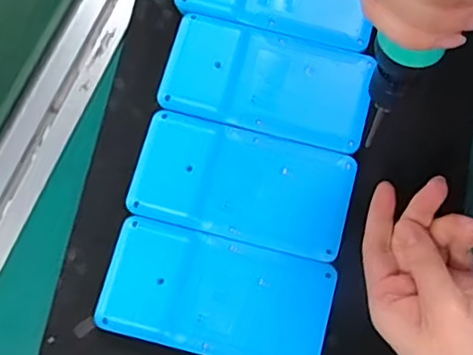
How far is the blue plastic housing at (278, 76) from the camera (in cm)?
37.8
